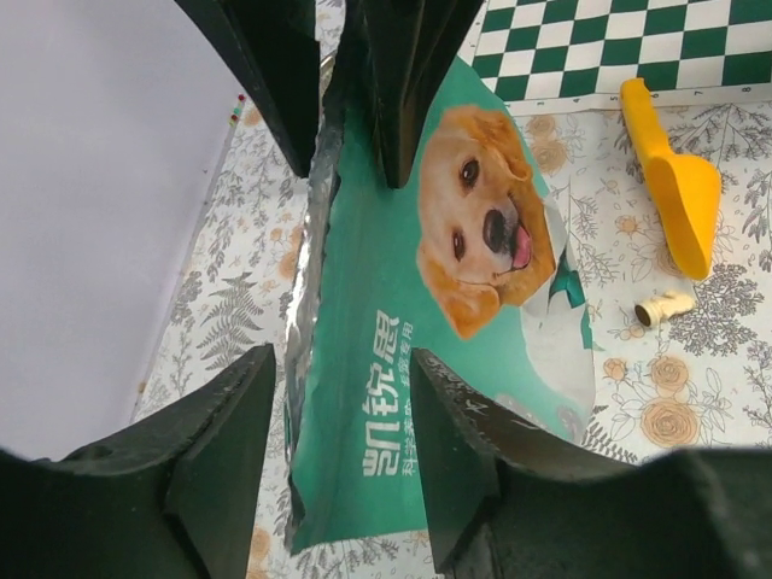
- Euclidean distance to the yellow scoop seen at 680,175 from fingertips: 405 mm.
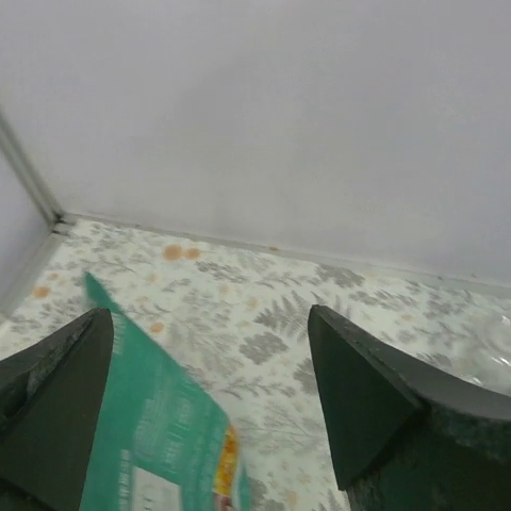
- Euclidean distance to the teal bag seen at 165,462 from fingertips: 299 mm.
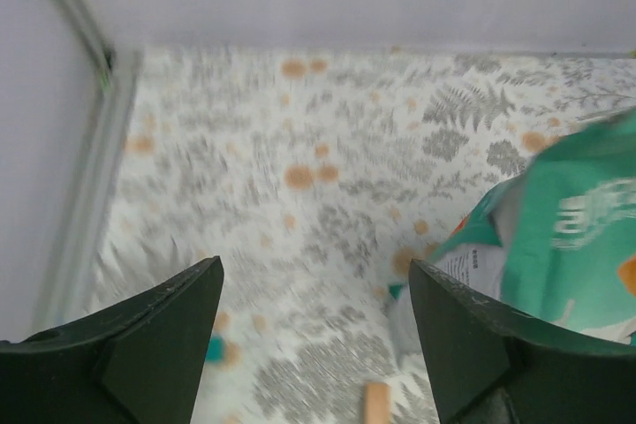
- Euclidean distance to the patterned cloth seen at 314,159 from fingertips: 396 mm.
